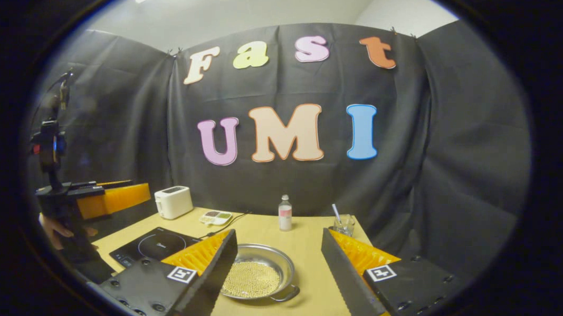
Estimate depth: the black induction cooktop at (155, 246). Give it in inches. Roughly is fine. Its depth is about 16 inches.
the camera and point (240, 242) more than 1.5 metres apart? No
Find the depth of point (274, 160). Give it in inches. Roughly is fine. Depth: 35 inches.
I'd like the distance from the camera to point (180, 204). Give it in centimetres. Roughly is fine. The camera is 78 centimetres from point (180, 204).
